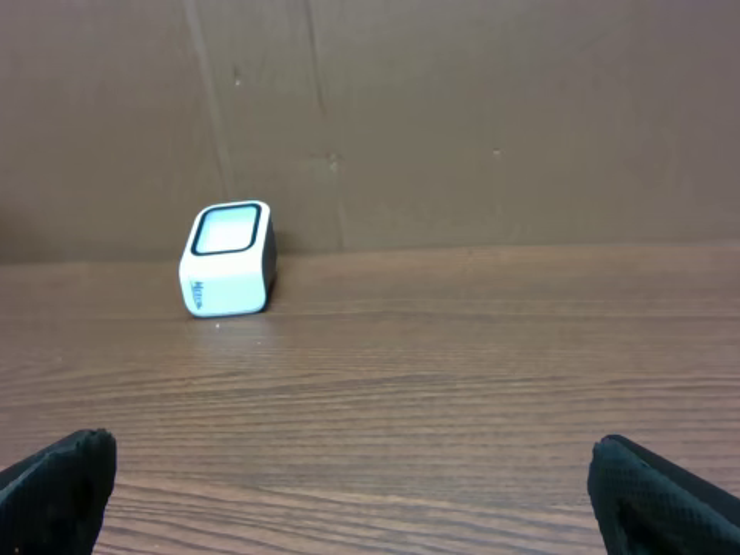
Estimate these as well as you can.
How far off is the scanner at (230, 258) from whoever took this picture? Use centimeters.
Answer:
51.2cm or so.
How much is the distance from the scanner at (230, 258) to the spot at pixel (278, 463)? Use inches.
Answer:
Close to 9.5in.
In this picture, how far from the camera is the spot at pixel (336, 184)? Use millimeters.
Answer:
Maybe 621mm.
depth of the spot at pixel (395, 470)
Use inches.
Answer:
Roughly 12.8in.
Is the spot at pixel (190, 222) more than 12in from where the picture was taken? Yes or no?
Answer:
Yes
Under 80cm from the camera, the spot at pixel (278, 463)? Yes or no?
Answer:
Yes
